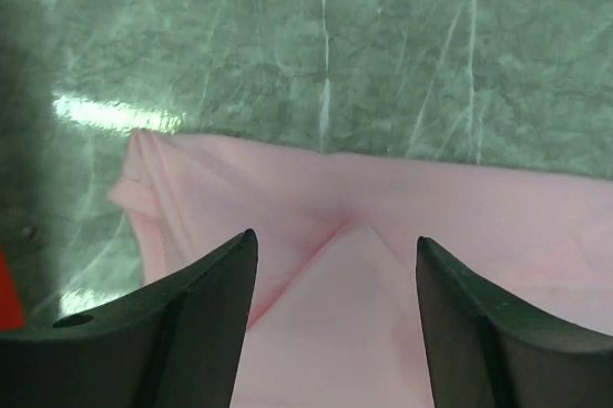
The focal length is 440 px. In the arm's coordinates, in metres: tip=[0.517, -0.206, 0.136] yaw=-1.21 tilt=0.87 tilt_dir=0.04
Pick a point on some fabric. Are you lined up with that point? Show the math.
Fabric: at (610, 256)
Going straight down, the gripper lands at: (277, 211)
Offset right in the image ~ 0.260 m
Offset up in the image ~ -0.041 m
Image right, in the arm's axes = (cos(yaw), sin(yaw)) = (cos(-1.21), sin(-1.21)) = (0.353, -0.936)
Image up, in the arm's axes = (-sin(yaw), cos(yaw)) = (0.936, 0.353)
Move = offset right * image right + offset up * image up = 0.260 * (0.353, -0.936) + (-0.041) * (0.936, 0.353) = (0.053, -0.258) m
Target = tip + move = (0.517, -0.206) + (0.053, -0.258) = (0.570, -0.464) m
Length of the move = sqrt(0.053**2 + (-0.258)**2) = 0.263 m
Lined up (within 0.02 m)? 0.263 >= 0.02, so no
